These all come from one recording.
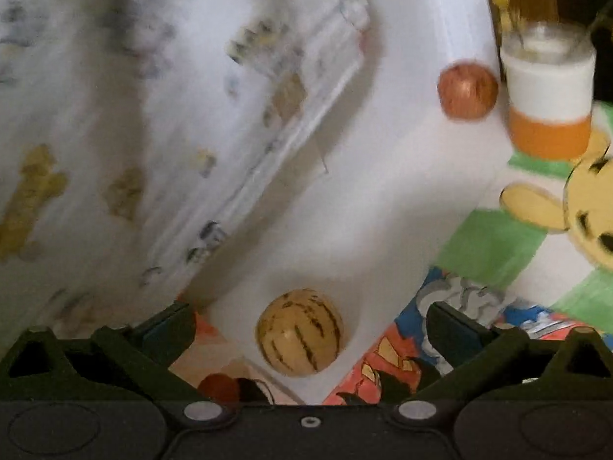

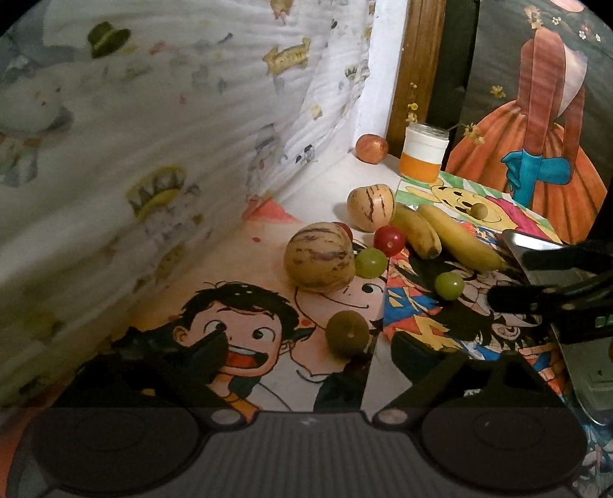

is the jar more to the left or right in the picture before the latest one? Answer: right
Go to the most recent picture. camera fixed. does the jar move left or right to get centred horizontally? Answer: left
